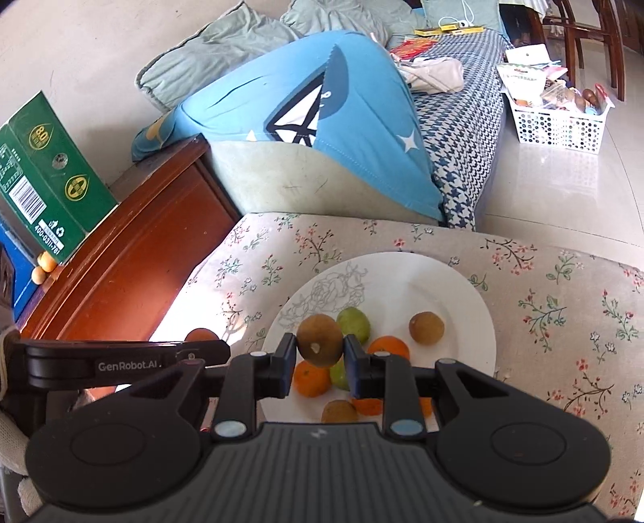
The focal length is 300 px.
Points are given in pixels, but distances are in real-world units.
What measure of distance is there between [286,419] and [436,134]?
40.9cm

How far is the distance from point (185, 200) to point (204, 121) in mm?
124

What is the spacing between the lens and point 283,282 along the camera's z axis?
0.350 meters

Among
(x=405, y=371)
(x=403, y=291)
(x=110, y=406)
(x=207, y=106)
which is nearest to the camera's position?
(x=110, y=406)

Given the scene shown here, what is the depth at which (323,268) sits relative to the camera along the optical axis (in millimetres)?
336

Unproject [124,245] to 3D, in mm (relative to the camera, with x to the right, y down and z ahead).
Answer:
(-266, -34, 352)

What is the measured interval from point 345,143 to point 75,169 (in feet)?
1.052

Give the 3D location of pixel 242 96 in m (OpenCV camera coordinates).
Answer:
(-0.087, -0.202, 0.299)

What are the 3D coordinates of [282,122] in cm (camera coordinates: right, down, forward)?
(-3.8, -16.2, 30.0)

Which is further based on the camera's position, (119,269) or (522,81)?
(522,81)

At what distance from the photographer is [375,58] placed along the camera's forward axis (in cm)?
21.7

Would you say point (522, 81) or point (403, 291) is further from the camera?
point (522, 81)

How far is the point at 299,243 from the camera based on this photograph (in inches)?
15.01

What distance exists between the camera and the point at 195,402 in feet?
0.241

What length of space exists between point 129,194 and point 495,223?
84.0 centimetres

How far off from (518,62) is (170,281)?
54.96 inches

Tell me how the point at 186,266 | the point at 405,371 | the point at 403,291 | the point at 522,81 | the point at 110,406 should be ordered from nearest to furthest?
the point at 110,406
the point at 405,371
the point at 403,291
the point at 186,266
the point at 522,81

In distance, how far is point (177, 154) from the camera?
373mm

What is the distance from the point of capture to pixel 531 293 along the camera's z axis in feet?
0.695

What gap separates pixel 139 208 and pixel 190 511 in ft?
1.320

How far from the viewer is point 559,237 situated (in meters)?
0.594

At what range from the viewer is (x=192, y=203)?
1.408 feet

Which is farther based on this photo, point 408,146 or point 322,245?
point 322,245
